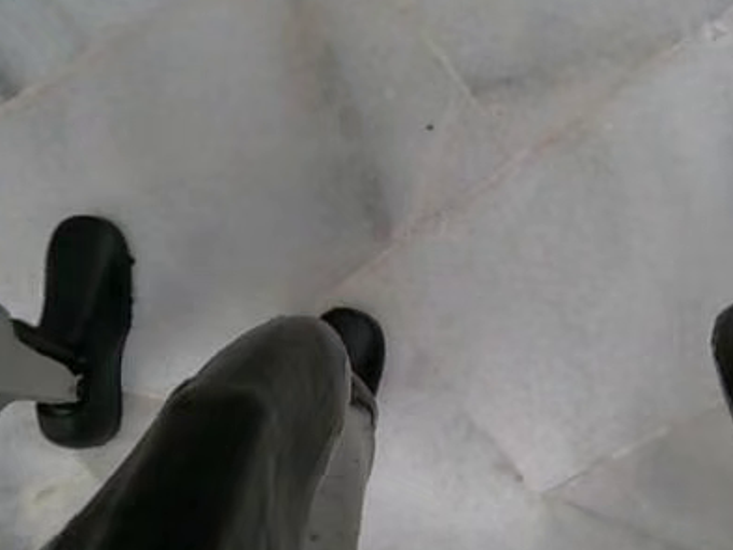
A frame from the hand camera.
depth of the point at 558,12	24.0 inches.
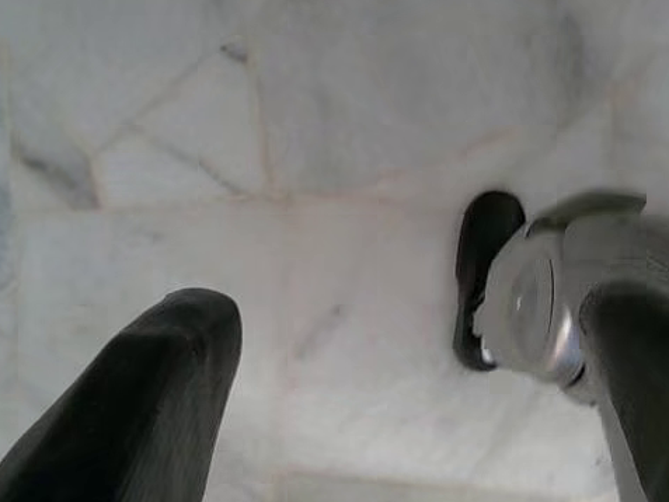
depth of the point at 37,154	25.9 inches.
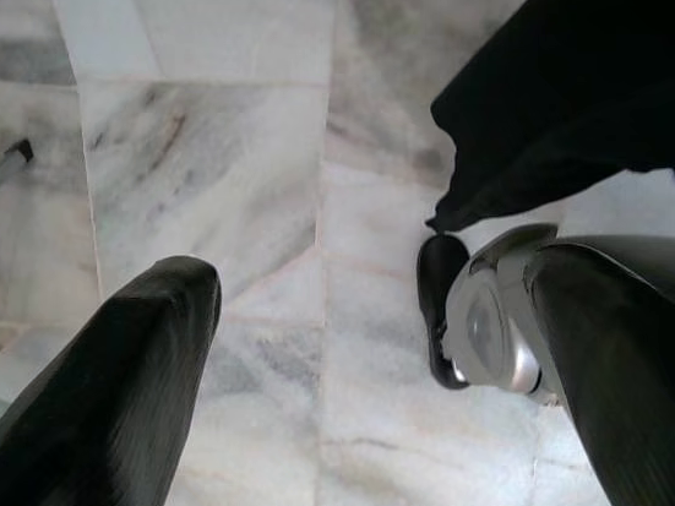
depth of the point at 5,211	27.8 inches.
